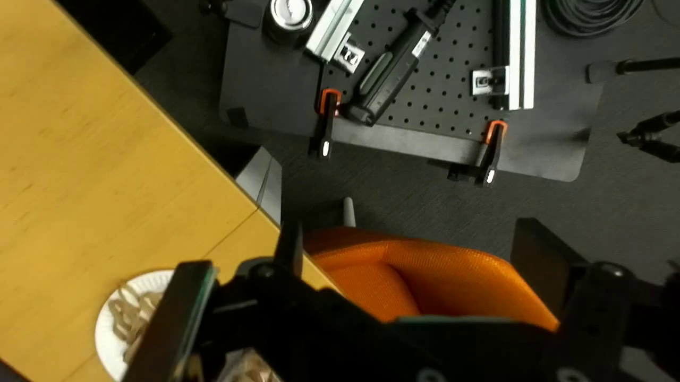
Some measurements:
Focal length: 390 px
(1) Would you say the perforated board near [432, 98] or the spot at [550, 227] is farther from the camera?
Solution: spot at [550, 227]
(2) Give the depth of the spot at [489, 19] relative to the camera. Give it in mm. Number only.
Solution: 592
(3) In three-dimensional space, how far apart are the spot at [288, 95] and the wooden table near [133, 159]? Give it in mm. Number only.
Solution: 249
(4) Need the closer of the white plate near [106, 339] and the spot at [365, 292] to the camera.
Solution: white plate near [106, 339]
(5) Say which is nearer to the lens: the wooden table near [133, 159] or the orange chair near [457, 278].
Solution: wooden table
